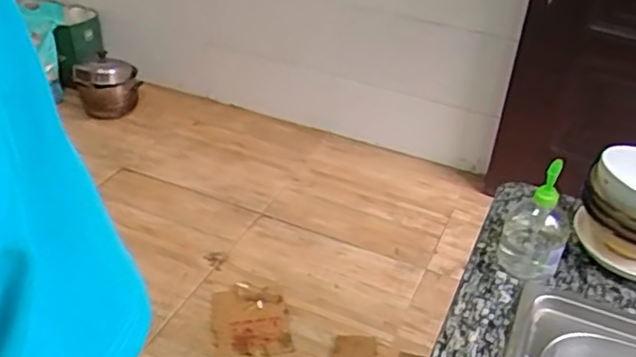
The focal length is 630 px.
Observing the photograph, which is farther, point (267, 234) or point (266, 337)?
point (267, 234)

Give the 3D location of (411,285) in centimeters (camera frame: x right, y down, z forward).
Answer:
(27.9, 31.9, 186.7)

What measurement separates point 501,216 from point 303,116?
1758 millimetres

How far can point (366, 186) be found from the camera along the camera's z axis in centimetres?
226.9

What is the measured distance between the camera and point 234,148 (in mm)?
2410

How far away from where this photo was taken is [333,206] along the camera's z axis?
2.179 m

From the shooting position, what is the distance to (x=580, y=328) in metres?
0.812

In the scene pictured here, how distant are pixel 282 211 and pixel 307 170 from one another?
0.264 meters

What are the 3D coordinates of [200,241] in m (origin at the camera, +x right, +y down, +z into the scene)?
(-0.382, 0.206, 2.038)

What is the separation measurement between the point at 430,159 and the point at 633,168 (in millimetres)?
1562

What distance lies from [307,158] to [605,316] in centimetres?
166.3

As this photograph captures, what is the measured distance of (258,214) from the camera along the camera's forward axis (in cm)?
212.4

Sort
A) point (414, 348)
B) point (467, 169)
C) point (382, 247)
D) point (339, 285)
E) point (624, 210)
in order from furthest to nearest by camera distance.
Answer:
point (467, 169) > point (382, 247) > point (339, 285) > point (414, 348) > point (624, 210)

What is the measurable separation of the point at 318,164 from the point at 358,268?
585 millimetres

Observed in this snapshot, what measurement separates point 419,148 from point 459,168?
8.07 inches

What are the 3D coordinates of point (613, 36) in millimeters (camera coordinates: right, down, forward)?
(824, -395, 1749)

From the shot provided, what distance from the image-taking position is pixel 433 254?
1.985 metres

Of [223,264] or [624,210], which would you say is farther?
[223,264]

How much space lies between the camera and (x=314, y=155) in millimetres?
2423

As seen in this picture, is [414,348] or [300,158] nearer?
[414,348]

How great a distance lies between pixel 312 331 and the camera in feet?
5.594

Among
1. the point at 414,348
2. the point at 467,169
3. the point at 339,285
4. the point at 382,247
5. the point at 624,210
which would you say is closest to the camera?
the point at 624,210

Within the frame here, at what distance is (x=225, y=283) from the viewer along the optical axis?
185.7cm
